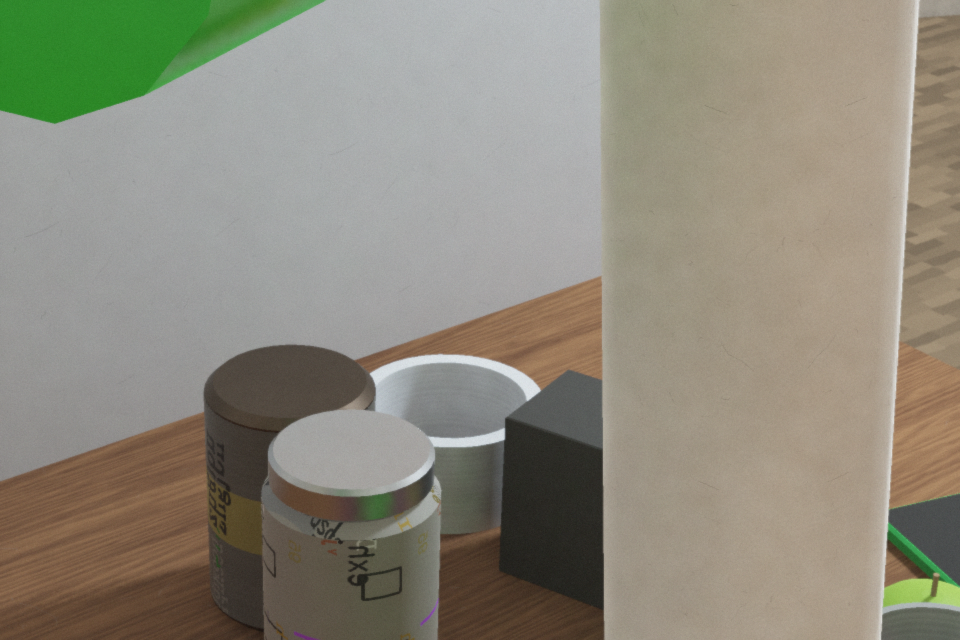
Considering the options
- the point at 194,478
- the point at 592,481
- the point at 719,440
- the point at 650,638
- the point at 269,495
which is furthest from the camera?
the point at 194,478

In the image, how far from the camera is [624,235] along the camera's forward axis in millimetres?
543

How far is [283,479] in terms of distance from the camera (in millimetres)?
796

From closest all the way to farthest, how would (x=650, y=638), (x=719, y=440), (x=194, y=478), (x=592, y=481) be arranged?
1. (x=719, y=440)
2. (x=650, y=638)
3. (x=592, y=481)
4. (x=194, y=478)

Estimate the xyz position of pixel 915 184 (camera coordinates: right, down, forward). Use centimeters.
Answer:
(80.4, -25.0, 380.7)

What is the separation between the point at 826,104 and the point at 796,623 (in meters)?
0.15

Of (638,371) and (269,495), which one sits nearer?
(638,371)

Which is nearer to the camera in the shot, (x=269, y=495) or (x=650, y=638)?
(x=650, y=638)

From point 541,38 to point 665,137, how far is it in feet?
2.07

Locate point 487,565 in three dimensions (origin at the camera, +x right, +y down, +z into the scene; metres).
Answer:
(0.004, 0.115, 0.963)

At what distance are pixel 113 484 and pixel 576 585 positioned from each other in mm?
242

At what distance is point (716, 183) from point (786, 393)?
0.06 metres

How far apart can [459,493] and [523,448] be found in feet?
0.22

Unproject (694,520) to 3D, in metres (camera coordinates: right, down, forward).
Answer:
(0.058, 0.054, 0.560)

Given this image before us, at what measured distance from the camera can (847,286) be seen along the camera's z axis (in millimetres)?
531

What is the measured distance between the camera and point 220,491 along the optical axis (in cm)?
88.6

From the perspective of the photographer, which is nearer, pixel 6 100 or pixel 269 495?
pixel 6 100

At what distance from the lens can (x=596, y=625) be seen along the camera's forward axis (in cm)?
92.2

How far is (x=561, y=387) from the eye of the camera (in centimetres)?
94.7

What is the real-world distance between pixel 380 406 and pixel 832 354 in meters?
0.51

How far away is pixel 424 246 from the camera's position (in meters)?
1.14

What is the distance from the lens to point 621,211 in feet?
1.78

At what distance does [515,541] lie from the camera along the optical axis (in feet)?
3.10
